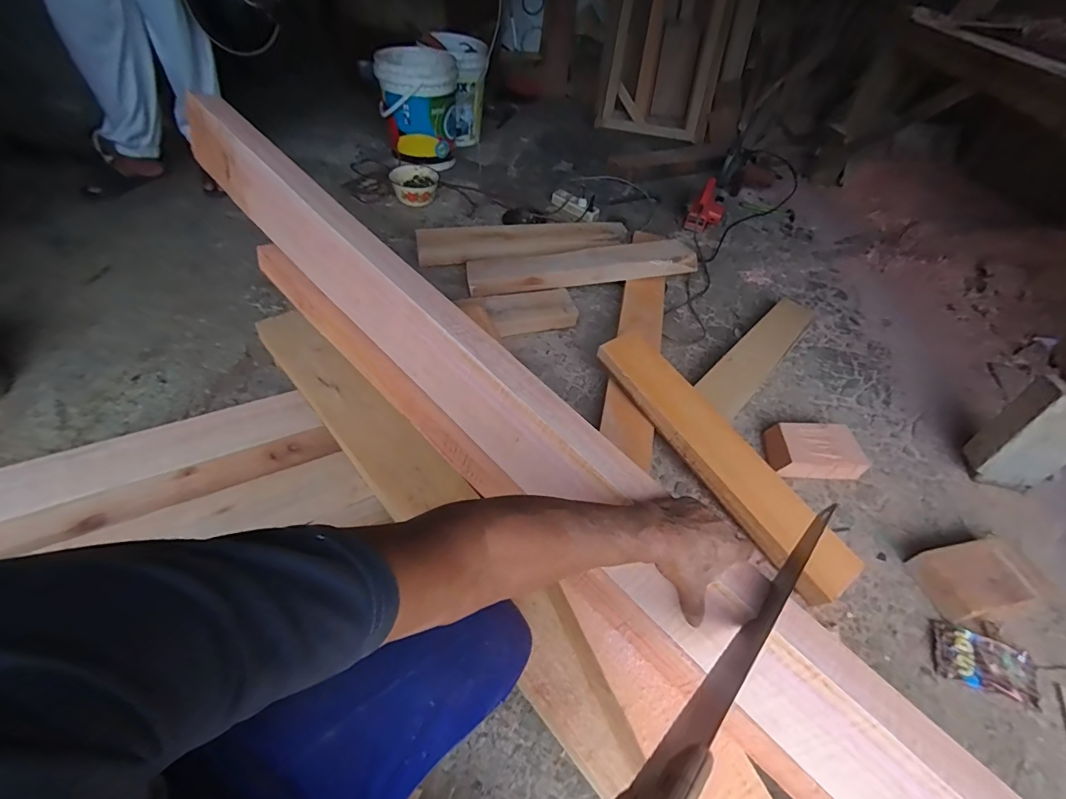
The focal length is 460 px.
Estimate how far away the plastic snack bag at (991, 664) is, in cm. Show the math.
Endpoints: (930, 620), (1039, 708)
Actual span ≈ 25.0 cm
Apparent span = √((1039 − 930)² + (708 − 620)²) = 140 px
Depth = focal length × actual span ÷ apparent span = 460 × 25.0 ÷ 140 = 82.1 cm
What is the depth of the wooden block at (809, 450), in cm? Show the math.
Endpoints: (765, 456), (868, 459)
Actual span ≈ 24.9 cm
Apparent span = √((868 − 765)² + (459 − 456)²) = 103 px
Depth = focal length × actual span ÷ apparent span = 460 × 24.9 ÷ 103 = 111.2 cm
